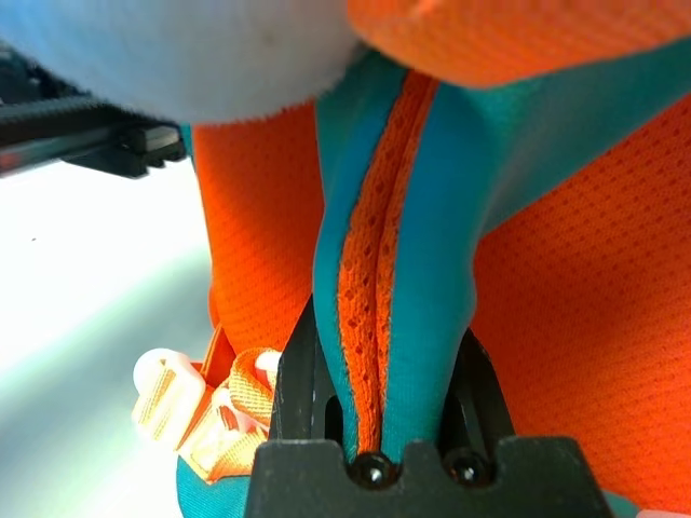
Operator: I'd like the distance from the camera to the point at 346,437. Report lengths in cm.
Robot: Around 7.6 cm.
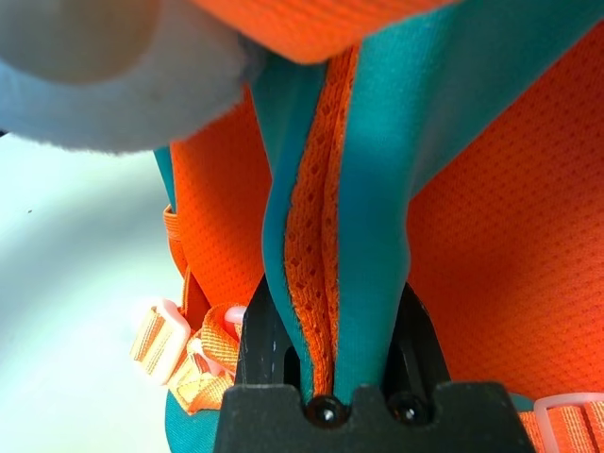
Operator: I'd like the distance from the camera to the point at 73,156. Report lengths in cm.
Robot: Around 49.8 cm.
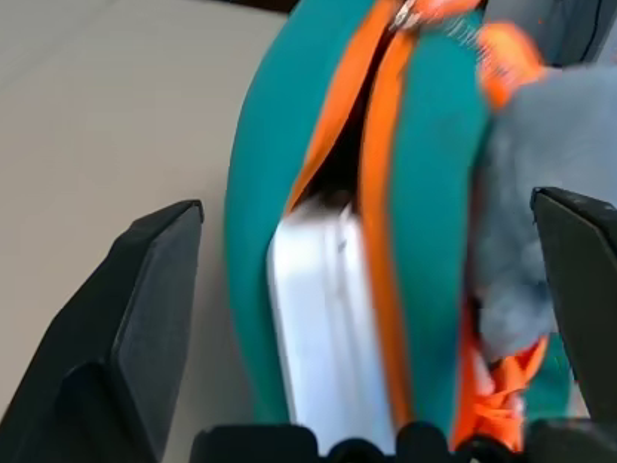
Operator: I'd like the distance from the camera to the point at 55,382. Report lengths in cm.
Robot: Around 7.7 cm.
